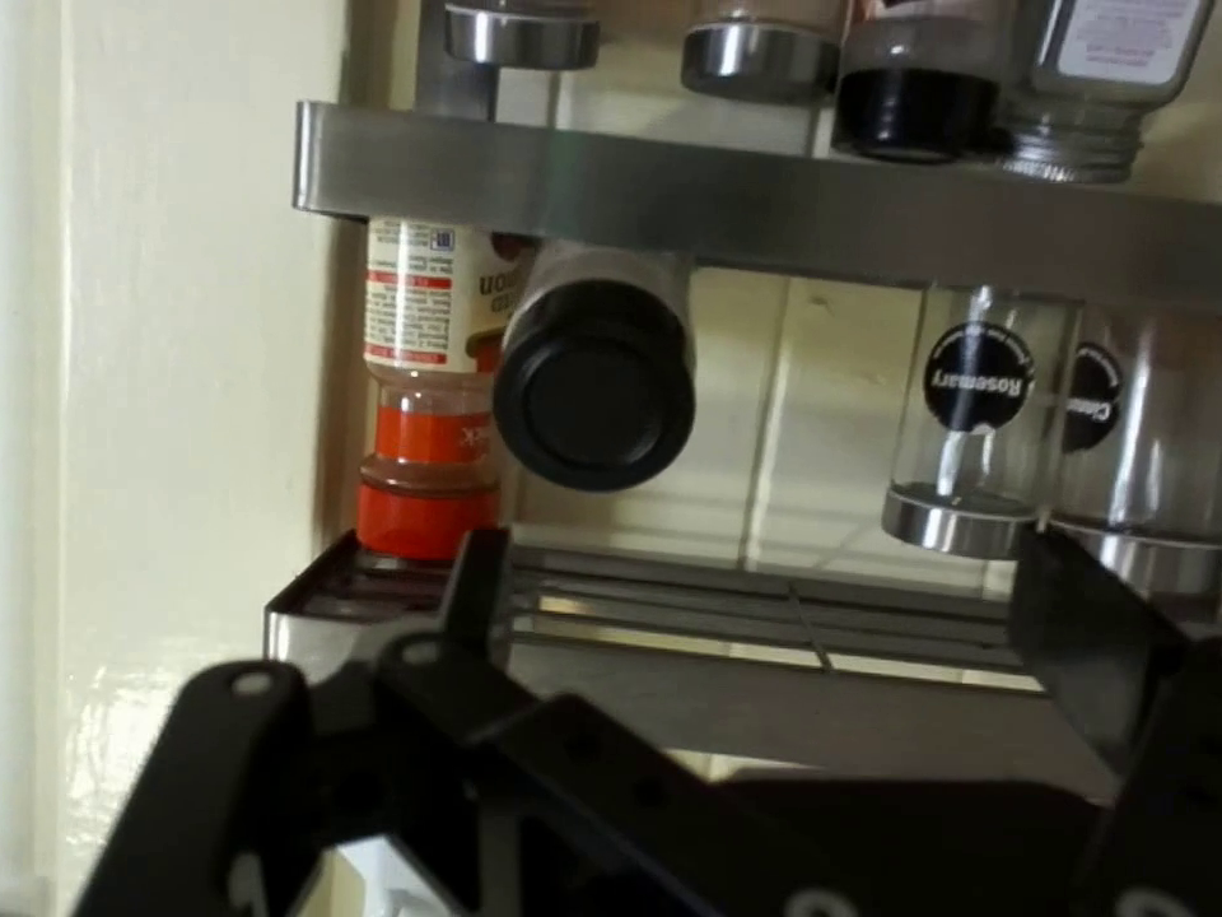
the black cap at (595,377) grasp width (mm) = 42
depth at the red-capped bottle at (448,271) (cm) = 26
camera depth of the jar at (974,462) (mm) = 268
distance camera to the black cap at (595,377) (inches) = 8
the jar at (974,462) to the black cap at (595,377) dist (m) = 0.13
